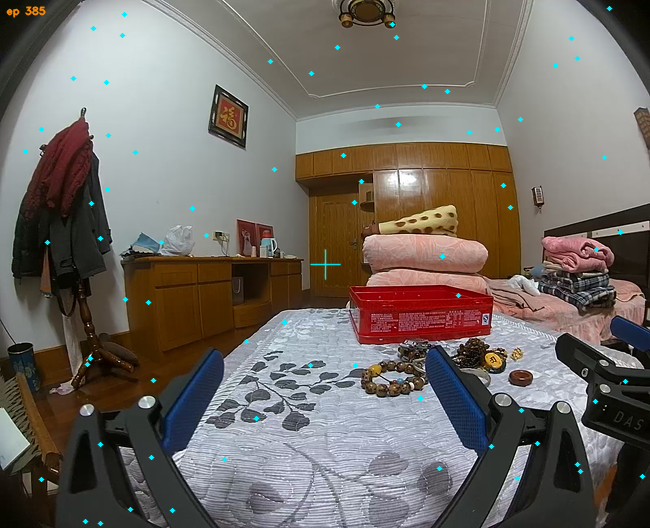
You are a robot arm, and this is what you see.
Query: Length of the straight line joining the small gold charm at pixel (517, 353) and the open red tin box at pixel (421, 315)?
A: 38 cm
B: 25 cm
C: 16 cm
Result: C: 16 cm
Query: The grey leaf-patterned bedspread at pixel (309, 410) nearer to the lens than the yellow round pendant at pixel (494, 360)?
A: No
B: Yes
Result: B: Yes
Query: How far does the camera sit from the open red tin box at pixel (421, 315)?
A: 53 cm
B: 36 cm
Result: B: 36 cm
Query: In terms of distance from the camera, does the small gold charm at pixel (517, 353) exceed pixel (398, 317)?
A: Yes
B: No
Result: B: No
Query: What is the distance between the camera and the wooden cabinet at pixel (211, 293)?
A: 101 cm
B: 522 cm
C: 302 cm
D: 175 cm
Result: D: 175 cm
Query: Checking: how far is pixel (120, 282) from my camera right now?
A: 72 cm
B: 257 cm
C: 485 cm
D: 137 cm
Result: D: 137 cm
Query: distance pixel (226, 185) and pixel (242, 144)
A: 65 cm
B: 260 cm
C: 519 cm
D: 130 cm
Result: A: 65 cm
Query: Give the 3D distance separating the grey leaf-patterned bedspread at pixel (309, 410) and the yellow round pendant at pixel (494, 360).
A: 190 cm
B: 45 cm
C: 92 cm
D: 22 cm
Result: D: 22 cm
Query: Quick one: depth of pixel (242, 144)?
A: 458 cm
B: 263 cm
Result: B: 263 cm
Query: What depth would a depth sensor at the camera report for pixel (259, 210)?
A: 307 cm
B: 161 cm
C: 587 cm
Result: A: 307 cm
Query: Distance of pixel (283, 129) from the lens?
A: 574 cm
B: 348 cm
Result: B: 348 cm
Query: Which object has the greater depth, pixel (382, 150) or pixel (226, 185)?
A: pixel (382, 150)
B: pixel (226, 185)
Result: A: pixel (382, 150)
